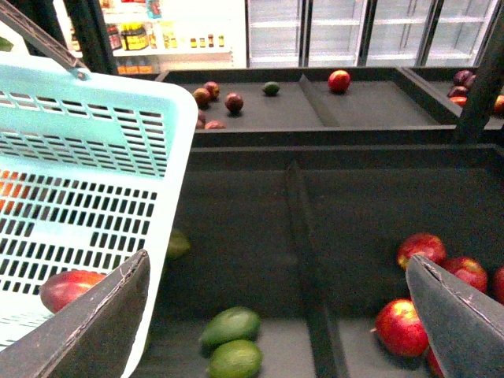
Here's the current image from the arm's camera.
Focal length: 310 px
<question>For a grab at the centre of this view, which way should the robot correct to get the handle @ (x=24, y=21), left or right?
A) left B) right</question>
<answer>A</answer>
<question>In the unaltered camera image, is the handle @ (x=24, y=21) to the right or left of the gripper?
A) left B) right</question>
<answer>A</answer>
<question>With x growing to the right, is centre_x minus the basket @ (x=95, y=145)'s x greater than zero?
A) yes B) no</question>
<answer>A</answer>
